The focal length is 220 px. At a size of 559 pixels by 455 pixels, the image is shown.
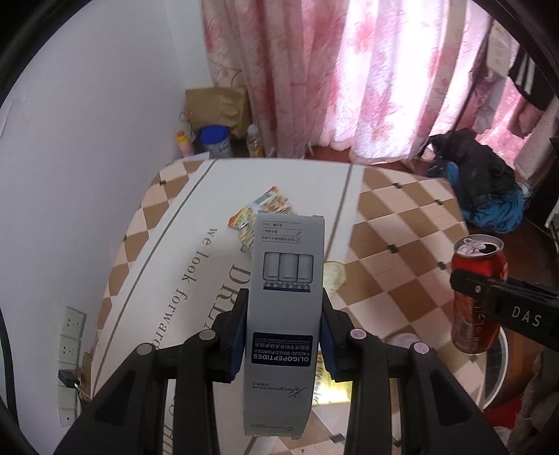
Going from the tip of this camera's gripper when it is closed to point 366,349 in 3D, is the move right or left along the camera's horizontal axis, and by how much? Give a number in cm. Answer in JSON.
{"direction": "right", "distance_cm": 3.0}

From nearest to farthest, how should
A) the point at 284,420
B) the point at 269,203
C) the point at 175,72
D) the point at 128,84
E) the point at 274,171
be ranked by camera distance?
the point at 284,420
the point at 269,203
the point at 274,171
the point at 128,84
the point at 175,72

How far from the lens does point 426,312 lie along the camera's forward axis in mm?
208

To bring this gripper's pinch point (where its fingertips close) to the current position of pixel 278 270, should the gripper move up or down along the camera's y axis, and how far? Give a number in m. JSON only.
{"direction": "up", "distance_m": 0.021}

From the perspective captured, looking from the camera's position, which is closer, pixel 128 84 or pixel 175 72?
pixel 128 84

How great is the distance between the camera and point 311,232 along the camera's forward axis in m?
0.096

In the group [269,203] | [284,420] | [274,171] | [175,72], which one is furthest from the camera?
[175,72]

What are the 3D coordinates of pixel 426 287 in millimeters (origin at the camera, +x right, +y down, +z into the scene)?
(184, 63, 224)

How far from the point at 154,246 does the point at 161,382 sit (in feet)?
0.853

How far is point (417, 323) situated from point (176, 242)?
0.328 metres

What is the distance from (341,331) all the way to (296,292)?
0.025 m

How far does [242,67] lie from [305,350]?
89.5 cm

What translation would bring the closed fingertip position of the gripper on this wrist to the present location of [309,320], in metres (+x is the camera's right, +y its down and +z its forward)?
(0.012, 0.000, -0.045)

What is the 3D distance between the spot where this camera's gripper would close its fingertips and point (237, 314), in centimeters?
4.9

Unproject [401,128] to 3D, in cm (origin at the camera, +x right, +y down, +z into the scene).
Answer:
(52.6, -47.6, 75.1)

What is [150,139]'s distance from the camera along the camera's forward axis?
664 millimetres

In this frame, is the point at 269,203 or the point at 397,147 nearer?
the point at 269,203

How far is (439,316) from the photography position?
203 millimetres

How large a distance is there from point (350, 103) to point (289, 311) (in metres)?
0.943

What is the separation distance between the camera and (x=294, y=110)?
0.695 m

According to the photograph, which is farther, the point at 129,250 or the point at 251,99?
the point at 251,99

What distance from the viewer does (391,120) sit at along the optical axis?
28.12 inches

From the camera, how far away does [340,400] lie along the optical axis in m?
0.161

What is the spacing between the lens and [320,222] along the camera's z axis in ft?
0.322

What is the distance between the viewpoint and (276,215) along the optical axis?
0.096 meters

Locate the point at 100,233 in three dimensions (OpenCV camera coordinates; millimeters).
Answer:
(-576, -14, 504)

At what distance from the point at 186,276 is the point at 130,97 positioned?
28.11 inches
